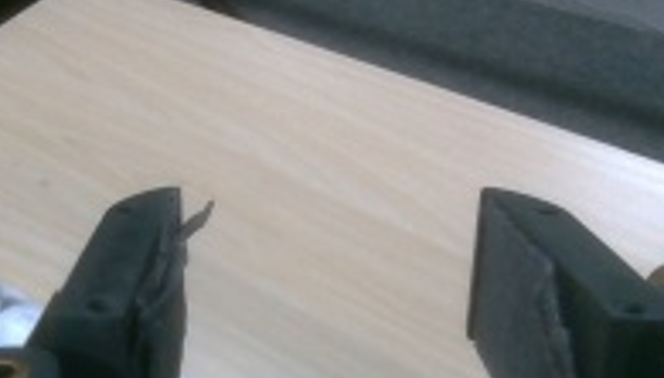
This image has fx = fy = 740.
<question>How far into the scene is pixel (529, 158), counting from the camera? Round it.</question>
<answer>45 cm</answer>
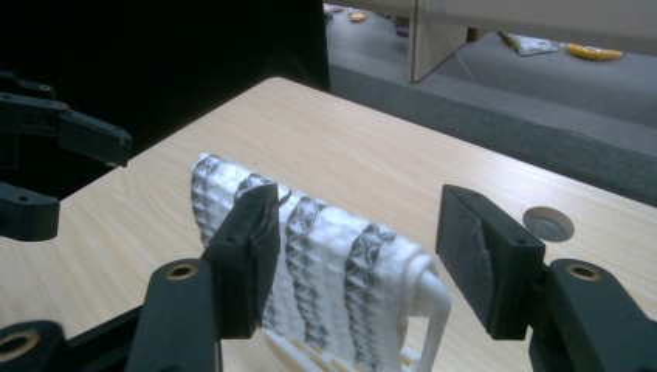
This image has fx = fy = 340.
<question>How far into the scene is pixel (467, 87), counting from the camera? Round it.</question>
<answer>165 cm</answer>
